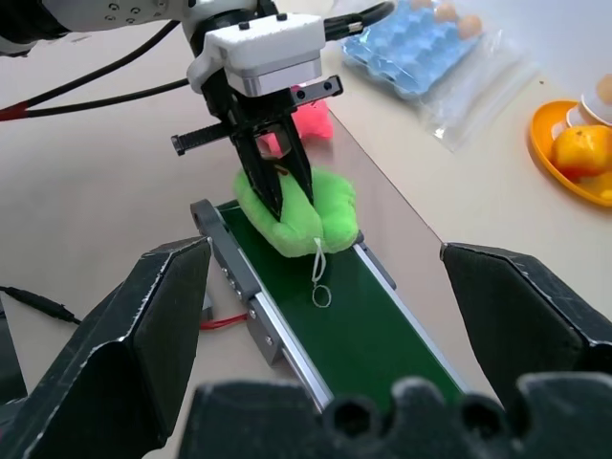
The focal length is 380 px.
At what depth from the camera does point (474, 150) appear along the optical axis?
490mm

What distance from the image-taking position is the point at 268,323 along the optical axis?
0.855 ft

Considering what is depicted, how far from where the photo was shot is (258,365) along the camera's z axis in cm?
30.5

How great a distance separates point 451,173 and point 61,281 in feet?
1.396

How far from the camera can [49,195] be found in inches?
13.94

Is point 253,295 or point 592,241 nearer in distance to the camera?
point 253,295

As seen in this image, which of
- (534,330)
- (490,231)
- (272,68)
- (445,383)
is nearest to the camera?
(534,330)

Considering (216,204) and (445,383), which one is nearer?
(445,383)

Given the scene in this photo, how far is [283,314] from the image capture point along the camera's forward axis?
0.264m

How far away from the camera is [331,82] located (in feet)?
0.868

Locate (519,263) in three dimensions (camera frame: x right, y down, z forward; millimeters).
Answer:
(43, 6, 74)

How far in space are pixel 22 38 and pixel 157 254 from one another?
28.2 centimetres

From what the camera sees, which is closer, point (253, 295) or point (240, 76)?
point (240, 76)

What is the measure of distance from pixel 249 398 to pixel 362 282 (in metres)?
0.247

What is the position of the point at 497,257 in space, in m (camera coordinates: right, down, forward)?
(0.041, 0.006, 0.078)

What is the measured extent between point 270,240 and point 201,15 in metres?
0.151

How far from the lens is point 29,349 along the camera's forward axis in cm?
28.2

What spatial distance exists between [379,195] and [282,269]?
0.189 meters

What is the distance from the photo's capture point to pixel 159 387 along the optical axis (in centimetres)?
6.6

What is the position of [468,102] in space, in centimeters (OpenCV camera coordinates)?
(22.8, -17.3, 50.8)

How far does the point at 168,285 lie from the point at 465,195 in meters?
0.439

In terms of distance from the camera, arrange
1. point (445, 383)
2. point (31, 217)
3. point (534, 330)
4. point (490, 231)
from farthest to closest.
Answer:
1. point (490, 231)
2. point (31, 217)
3. point (445, 383)
4. point (534, 330)

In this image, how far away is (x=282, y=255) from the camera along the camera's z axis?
288 millimetres
